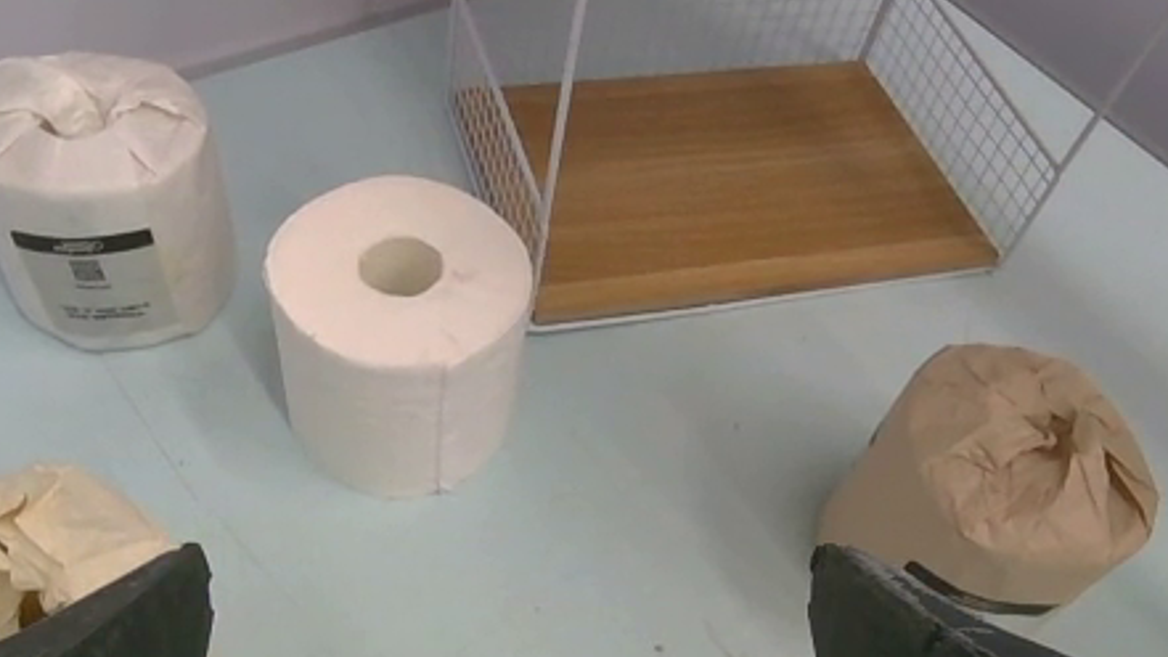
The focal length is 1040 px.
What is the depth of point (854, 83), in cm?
69.9
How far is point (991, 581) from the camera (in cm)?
39.8
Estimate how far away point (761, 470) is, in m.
0.523
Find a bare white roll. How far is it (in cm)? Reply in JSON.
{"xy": [398, 284], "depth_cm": 46.1}
